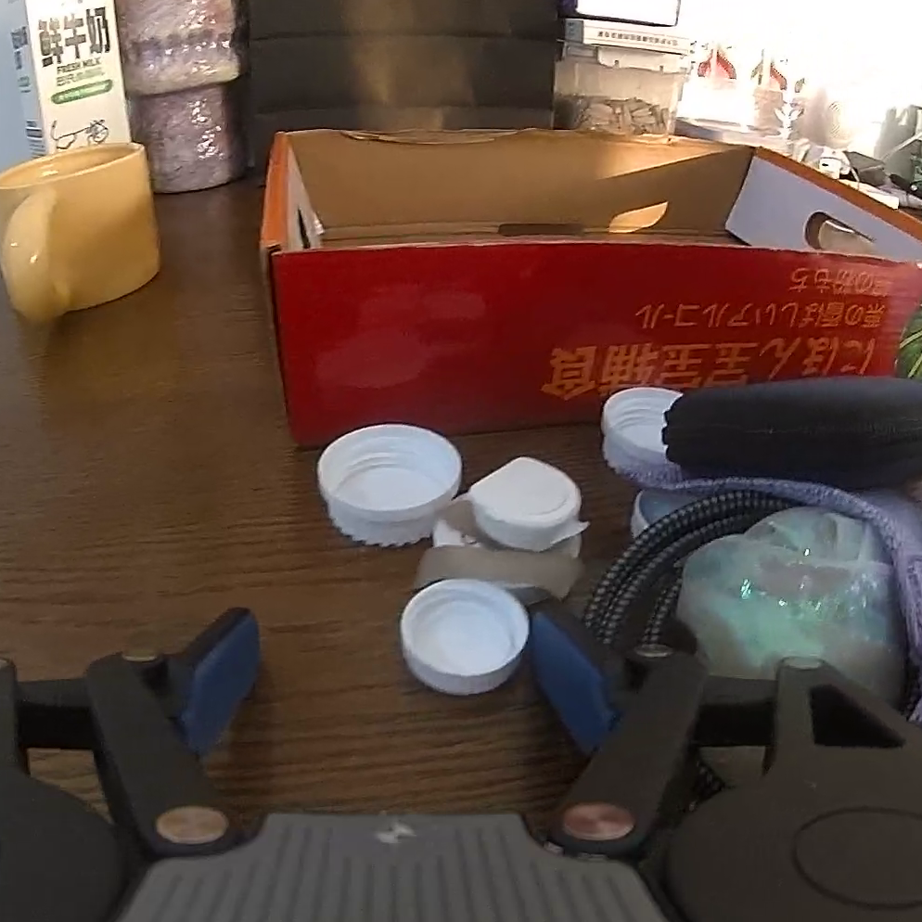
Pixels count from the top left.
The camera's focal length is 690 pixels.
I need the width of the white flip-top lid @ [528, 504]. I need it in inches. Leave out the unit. 1.1
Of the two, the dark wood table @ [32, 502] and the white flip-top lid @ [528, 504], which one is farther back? dark wood table
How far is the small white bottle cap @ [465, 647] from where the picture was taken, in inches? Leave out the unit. 6.0
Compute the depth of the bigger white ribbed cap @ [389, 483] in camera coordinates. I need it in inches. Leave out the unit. 7.7
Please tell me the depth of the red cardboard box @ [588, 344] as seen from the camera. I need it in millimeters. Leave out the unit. 222
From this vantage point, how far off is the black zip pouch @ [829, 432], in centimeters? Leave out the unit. 14.3
